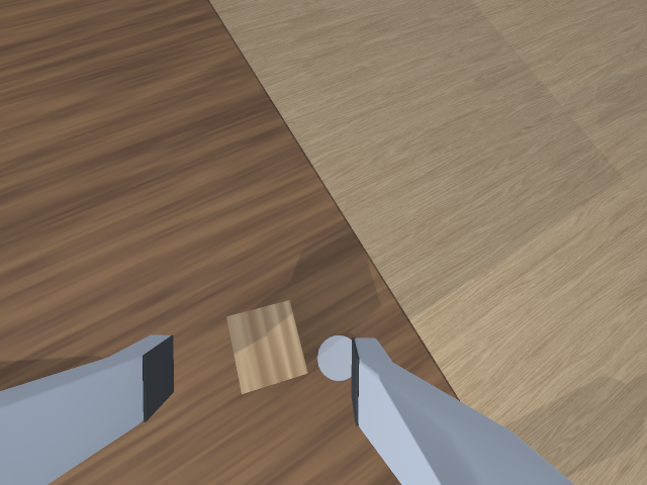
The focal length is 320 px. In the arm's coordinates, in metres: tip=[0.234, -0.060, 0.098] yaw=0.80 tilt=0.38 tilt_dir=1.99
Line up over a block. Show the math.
Block: pixel (266, 347)
Where the gripper would land: (263, 362)
Gap right in the picture ~ 0.000 m
Gap up in the picture ~ 0.007 m
Picture right, in the arm's axes = (cos(yaw), sin(yaw)) = (cos(0.80), sin(0.80)) = (0.697, 0.717)
Picture up, in the arm's axes = (-sin(yaw), cos(yaw)) = (-0.717, 0.697)
Move = gap right * picture right + gap up * picture up = 0.000 * (0.697, 0.717) + 0.007 * (-0.717, 0.697) = (-0.005, 0.005) m
Goal = tip + move = (0.234, -0.060) + (-0.005, 0.005) = (0.229, -0.055) m
Length of the move = sqrt((-0.005)**2 + 0.005**2) = 0.007 m
Lined up already (within 0.02 m)? 0.007 < 0.02, so yes
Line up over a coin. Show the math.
Coin: pixel (336, 358)
Where the gripper would land: (263, 362)
Gap right in the picture ~ 0.037 m
Gap up in the picture ~ 0.001 m
Picture right, in the arm's axes = (cos(yaw), sin(yaw)) = (cos(0.80), sin(0.80)) = (0.697, 0.717)
Picture up, in the arm's axes = (-sin(yaw), cos(yaw)) = (-0.717, 0.697)
Move = gap right * picture right + gap up * picture up = 0.037 * (0.697, 0.717) + 0.001 * (-0.717, 0.697) = (0.025, 0.027) m
Goal = tip + move = (0.234, -0.060) + (0.025, 0.027) = (0.259, -0.033) m
Length of the move = sqrt(0.025**2 + 0.027**2) = 0.037 m
Lined up already (within 0.02 m)? 0.037 >= 0.02, so no
